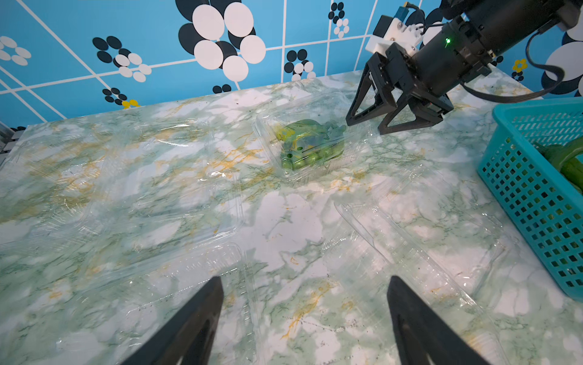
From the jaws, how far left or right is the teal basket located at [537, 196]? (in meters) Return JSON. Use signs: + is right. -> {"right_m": 0.30}
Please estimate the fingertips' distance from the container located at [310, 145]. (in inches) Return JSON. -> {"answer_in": 10}
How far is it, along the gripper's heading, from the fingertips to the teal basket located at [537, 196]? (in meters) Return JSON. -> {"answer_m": 0.15}
